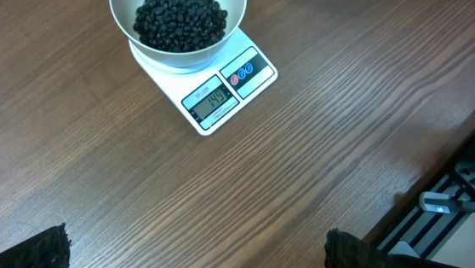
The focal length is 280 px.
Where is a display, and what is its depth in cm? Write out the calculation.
Pixel: (216, 97)
Endpoints: (197, 114), (224, 92)
Size in pixels = √((224 - 197)² + (114 - 92)²) = 35 px
Actual size ≈ 5.1 cm
Depth = focal length × actual size / size in pixels = 280 × 5.1 / 35 = 40.8 cm
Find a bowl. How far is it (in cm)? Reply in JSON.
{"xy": [235, 2], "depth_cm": 36.6}
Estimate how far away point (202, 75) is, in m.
0.397
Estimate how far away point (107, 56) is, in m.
0.421
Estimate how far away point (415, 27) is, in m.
0.461
